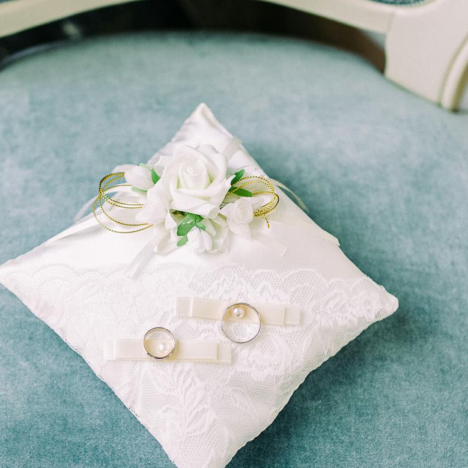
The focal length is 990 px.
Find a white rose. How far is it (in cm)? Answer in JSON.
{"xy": [194, 181], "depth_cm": 53.6}
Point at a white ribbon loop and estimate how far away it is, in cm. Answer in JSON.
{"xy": [176, 354], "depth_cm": 51.8}
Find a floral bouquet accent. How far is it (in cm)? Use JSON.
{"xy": [187, 197], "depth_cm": 53.1}
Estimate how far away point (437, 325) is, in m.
0.567
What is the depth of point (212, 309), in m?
0.527
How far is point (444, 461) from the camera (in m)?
0.531
